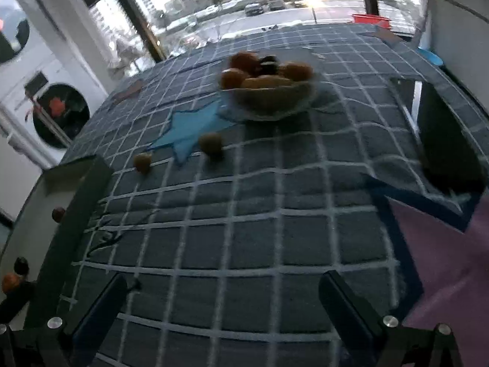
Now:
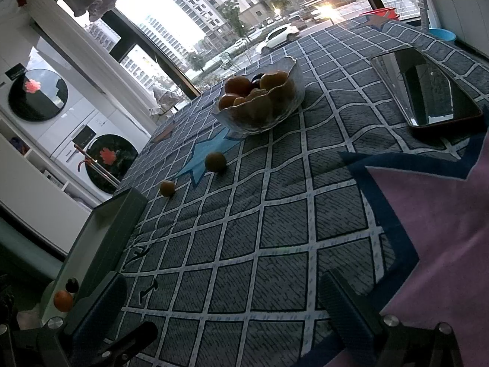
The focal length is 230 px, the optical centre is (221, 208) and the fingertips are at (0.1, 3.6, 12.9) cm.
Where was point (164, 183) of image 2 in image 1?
[139, 155]
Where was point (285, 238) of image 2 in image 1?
[306, 256]
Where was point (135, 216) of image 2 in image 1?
[97, 189]
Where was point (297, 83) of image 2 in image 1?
[318, 81]
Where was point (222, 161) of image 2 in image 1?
[219, 144]
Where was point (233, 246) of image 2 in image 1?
[243, 254]
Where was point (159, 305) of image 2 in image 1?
[148, 313]
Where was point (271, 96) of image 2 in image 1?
[294, 89]
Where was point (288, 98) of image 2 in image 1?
[306, 95]
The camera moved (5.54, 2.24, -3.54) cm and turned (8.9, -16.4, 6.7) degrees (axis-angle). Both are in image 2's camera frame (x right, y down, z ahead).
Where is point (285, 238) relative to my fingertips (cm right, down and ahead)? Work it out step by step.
Match in image 1: (306, 256)
Lens distortion: small
Without the rotation = (306, 256) rotated by (-8.9, 16.4, -6.7) degrees = (408, 290)
Parallax in x = 408 - 285 = 123 px
Pixels from centre = 408 - 221 = 187 px
Depth = (focal length * move right - pixels from centre * move ahead) / parallax = (230 * 5.54 - 187 * (-3.54)) / 123 = (1274.2 - (-661.98)) / 123 = 1936.18 / 123 = 15.7 cm
Right of the camera = (x - centre x) * depth / focal length = (285 - 221) * 15.7 / 230 = 4.4 cm
Down from the camera = (y - centre y) * depth / focal length = (238 - 208) * 15.7 / 230 = 2.0 cm
Offset = (right, down, depth) - fingertips = (4.4, 2.0, 15.7) - (0.1, 3.6, 12.9) = (4.3, -1.6, 2.8) cm
Between the fingers? no
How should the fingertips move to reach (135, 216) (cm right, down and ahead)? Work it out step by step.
Match in image 1: (97, 189)
Lens distortion: too large to triangulate
Depth ~ 33.3 cm
Right of the camera ~ -13.2 cm
Down from the camera ~ 1.3 cm
Offset = (right, down, depth) - fingertips = (-13.2, 1.3, 33.3) - (0.1, 3.6, 12.9) = (-13.3, -2.3, 20.4) cm
Between the fingers? no
